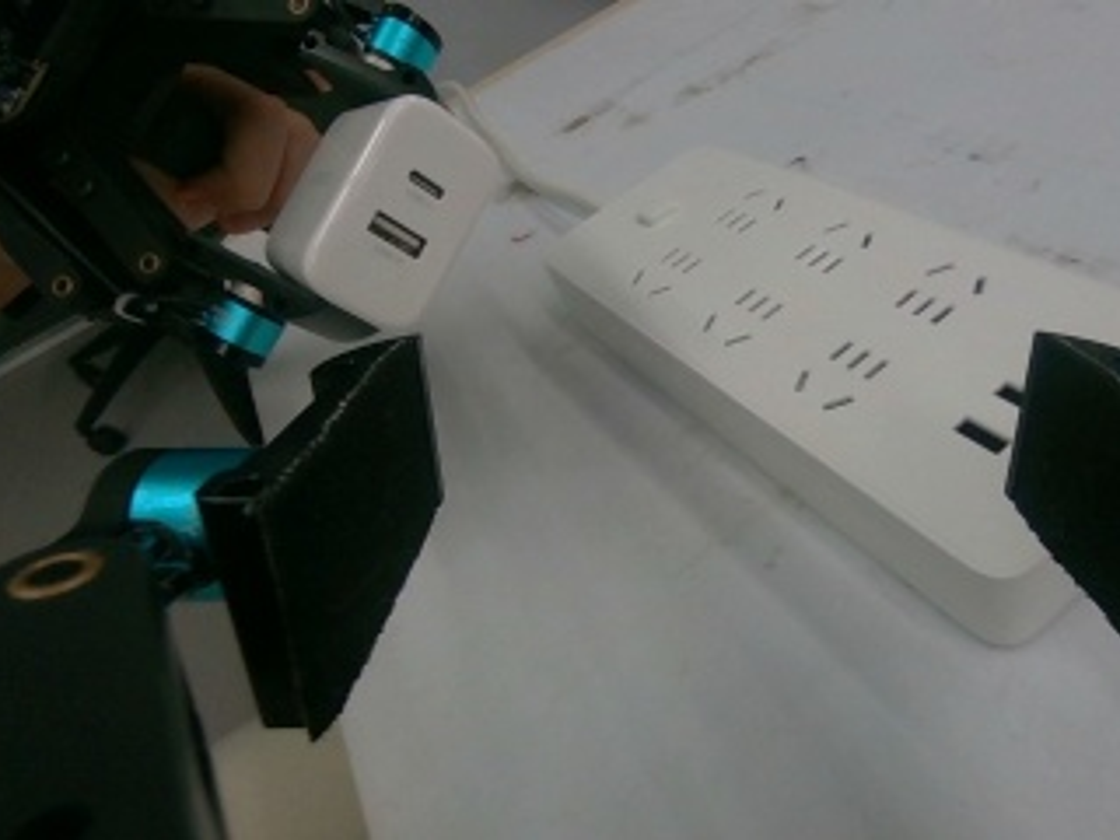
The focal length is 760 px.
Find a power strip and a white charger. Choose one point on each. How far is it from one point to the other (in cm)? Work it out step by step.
Power strip: pixel (831, 323), depth ≈ 21.6 cm
White charger: pixel (400, 183), depth ≈ 15.8 cm
Difference across the image ≈ 10.5 cm
Depth difference = 21.6 - 15.8 = 5.8 cm
Total distance = √(difference across the image² + depth difference²) = √(10.5² + 5.8²) = 12.0 cm
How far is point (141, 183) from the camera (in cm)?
19.3
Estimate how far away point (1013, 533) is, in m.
0.155
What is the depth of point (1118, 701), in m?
0.156
